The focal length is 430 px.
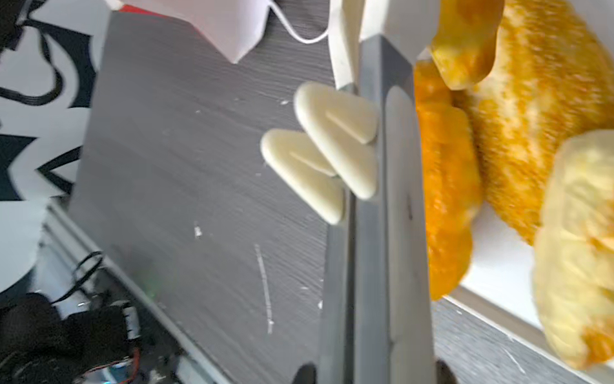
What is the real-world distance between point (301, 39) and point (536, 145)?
254mm

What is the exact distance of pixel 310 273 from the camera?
1.303ft

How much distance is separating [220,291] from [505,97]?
35.6cm

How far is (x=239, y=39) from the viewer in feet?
1.464

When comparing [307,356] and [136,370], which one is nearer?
[307,356]

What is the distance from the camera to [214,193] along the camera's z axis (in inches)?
19.39

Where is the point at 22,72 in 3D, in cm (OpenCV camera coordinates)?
(-41.3, -17.1, 70.0)

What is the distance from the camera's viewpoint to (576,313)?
0.195m

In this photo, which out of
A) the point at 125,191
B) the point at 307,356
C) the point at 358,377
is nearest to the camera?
the point at 358,377

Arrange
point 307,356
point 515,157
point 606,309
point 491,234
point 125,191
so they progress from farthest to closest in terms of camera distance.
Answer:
point 125,191
point 307,356
point 491,234
point 515,157
point 606,309

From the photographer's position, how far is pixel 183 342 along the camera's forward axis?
0.522 m

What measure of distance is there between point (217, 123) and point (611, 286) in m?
0.403

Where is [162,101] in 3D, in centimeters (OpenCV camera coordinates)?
(-17.6, -10.9, 56.9)

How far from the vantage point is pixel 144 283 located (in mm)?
583

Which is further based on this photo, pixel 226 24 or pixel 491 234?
pixel 226 24

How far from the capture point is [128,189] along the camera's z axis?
62.0 cm

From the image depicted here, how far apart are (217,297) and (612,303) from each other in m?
0.378

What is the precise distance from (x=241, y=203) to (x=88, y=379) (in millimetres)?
270

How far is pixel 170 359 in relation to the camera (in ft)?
1.722

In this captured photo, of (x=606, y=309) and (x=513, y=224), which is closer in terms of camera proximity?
(x=606, y=309)

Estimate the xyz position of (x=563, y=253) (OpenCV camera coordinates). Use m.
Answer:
(0.122, 0.028, 0.194)

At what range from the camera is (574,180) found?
18.1cm

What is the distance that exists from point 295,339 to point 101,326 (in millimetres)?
257
